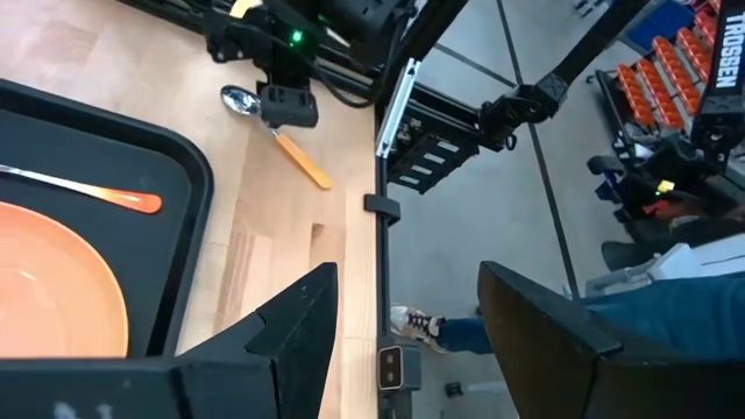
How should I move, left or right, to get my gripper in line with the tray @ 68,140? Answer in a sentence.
The tray lies to the gripper's left.
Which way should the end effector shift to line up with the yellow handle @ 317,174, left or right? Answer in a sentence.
Measured against the claw, the yellow handle @ 317,174 lies left.
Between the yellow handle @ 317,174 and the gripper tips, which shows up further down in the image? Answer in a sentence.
In the image, the gripper tips appear further down.
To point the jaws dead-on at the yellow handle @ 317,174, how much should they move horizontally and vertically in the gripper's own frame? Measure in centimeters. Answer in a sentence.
In the tool frame, pointing the fingers straight at the yellow handle @ 317,174 calls for a shift of 9.0 cm left and 6.8 cm down.
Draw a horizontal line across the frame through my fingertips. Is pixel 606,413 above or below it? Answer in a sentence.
In the frame, pixel 606,413 is below the fingertips.
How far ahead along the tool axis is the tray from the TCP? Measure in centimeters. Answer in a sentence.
The fingertips would draw level with the tray after a forward move of 28.0 cm.
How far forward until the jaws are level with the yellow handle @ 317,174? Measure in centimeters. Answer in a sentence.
Along where the gripper points, the separation between its tips and the yellow handle @ 317,174 is 39.8 cm.
